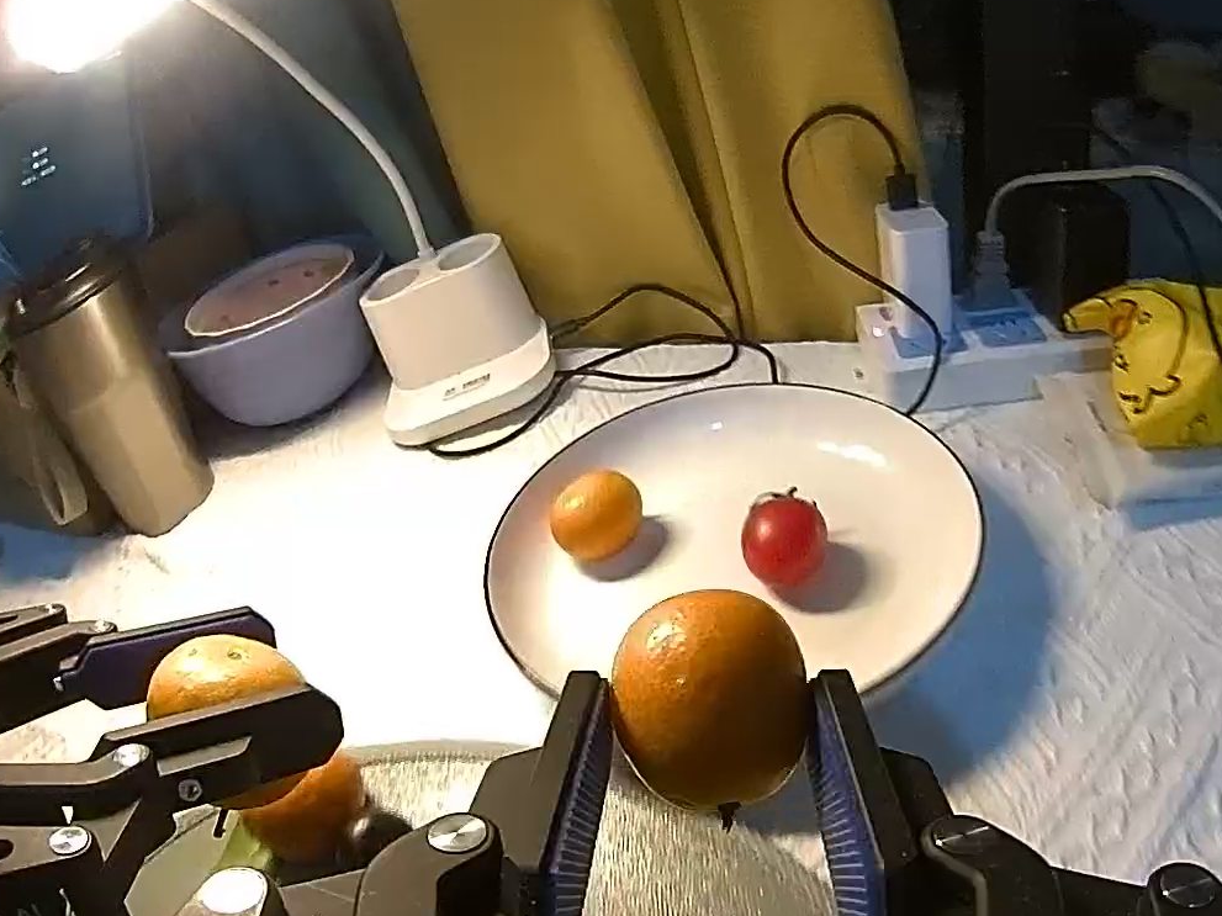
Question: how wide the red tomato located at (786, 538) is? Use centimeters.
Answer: About 3.2 cm

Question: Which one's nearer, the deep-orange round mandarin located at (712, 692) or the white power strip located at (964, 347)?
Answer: The deep-orange round mandarin

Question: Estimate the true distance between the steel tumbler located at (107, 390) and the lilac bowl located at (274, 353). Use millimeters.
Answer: About 102 mm

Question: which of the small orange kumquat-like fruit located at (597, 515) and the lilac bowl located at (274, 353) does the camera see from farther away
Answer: The lilac bowl

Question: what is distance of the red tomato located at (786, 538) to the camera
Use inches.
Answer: About 10.2 in

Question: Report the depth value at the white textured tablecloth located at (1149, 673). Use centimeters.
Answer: About 21.6 cm

